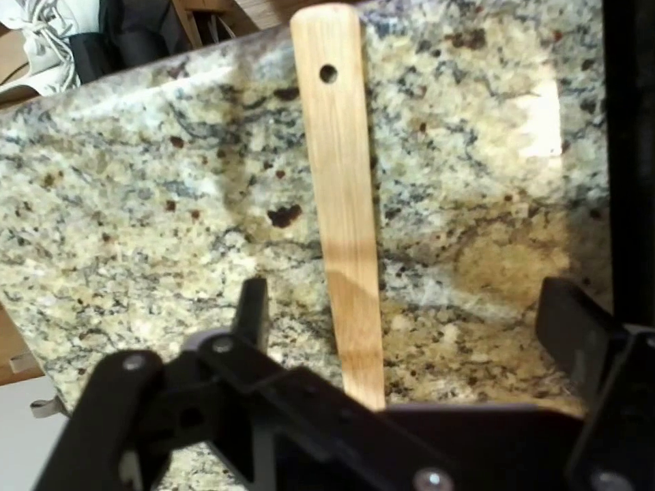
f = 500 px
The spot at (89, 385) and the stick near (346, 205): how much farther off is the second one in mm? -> 104 mm
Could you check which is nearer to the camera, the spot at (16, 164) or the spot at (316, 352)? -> The spot at (16, 164)
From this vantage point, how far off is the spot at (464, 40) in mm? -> 187 mm
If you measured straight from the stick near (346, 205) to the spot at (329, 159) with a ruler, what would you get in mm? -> 20 mm
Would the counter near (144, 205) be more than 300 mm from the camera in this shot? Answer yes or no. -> No
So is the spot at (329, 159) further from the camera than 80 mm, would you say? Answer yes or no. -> Yes
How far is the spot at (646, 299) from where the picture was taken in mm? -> 210 mm
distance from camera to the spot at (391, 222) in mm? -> 215 mm
